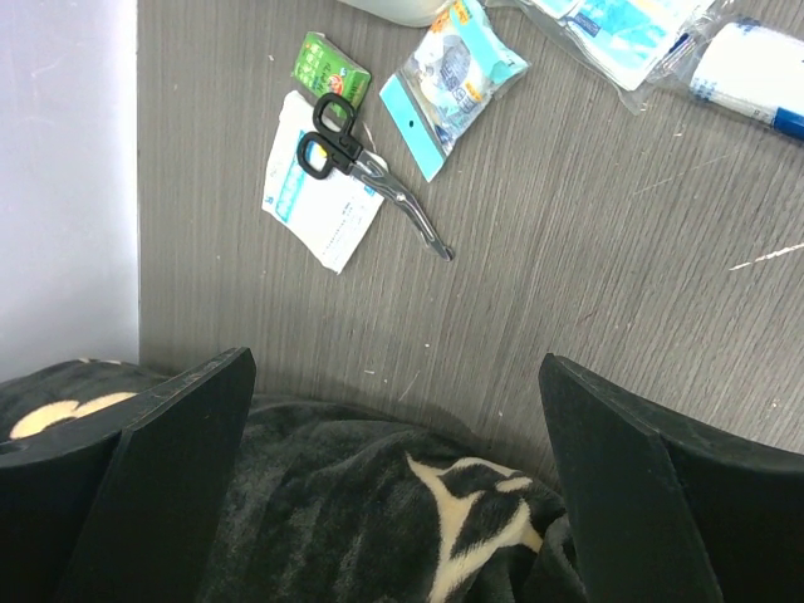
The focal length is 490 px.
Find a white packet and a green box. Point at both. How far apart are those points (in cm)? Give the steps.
White packet: pixel (331, 212), depth ≈ 37.9 cm
Green box: pixel (324, 69), depth ≈ 34.9 cm
Gap across the image ≈ 9.7 cm
Depth gap = 37.9 − 34.9 = 3.0 cm
Total distance = √(gap across the image² + depth gap²) = √(9.7² + 3.0²) = 10.2 cm
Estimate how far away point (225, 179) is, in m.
0.472
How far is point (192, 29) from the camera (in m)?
0.454
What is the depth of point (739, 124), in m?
0.234
